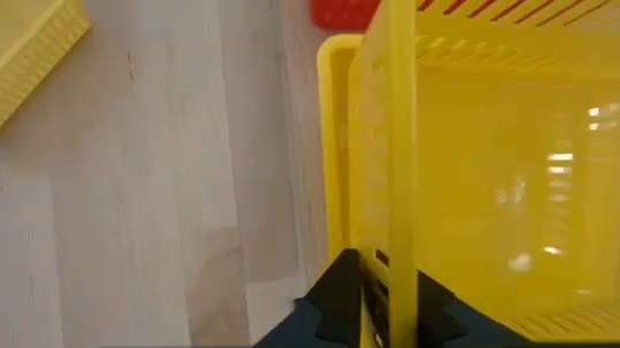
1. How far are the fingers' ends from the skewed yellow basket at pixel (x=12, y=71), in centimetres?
29.7 centimetres
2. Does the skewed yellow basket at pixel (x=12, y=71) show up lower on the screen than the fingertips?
no
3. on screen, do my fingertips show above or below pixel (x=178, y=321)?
above
